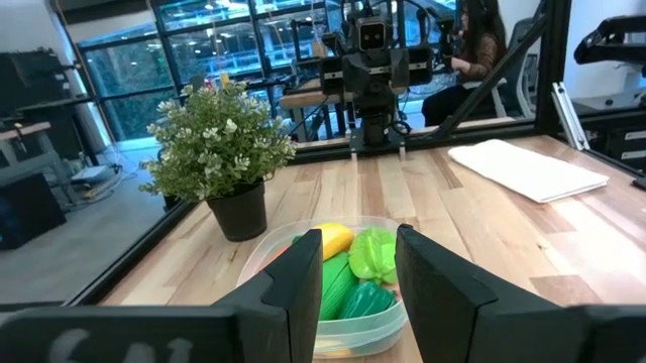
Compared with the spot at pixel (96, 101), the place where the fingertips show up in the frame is lower.
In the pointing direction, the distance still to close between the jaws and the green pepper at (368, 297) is 12 centimetres.
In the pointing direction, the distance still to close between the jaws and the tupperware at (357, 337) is 9 centimetres.
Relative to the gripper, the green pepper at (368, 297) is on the right.
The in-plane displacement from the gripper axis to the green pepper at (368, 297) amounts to 2 centimetres right and 12 centimetres down.
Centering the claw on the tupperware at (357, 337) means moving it 1 centimetre right and 13 centimetres down.
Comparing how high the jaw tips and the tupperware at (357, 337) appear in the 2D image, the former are higher.
